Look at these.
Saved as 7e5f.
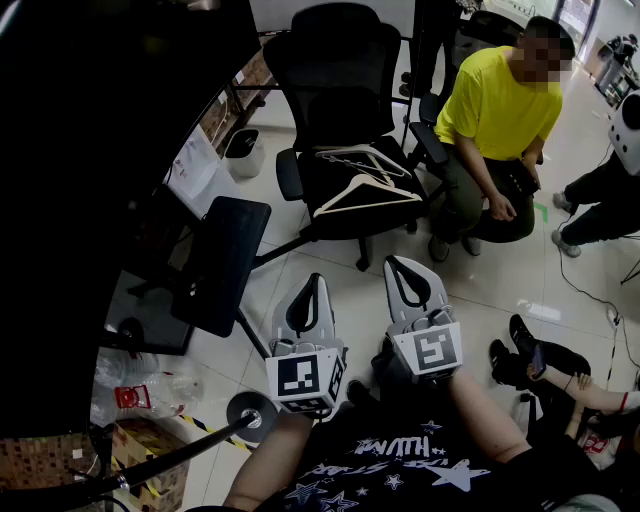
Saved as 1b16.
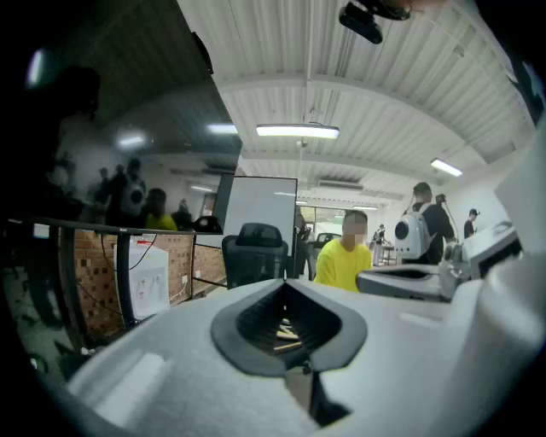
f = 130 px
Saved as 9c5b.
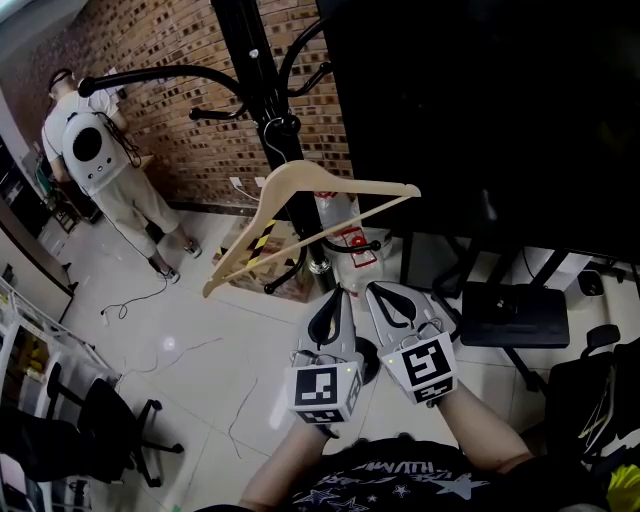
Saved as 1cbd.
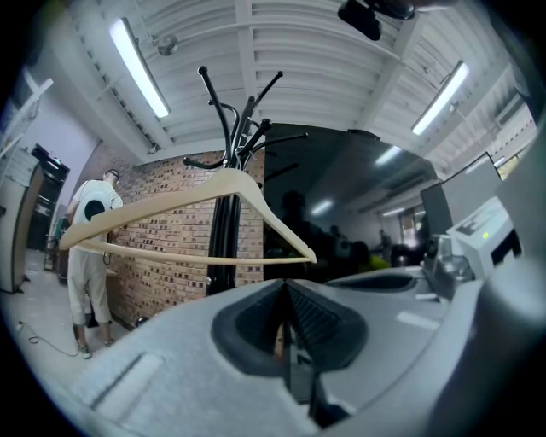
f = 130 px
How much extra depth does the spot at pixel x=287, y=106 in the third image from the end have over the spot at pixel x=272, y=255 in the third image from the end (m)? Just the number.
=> 0.48
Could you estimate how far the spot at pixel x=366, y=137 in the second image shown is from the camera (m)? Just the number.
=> 1.61
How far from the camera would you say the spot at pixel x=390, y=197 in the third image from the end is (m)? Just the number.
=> 3.19
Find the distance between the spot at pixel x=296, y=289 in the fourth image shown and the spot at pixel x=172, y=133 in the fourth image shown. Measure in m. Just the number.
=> 2.34
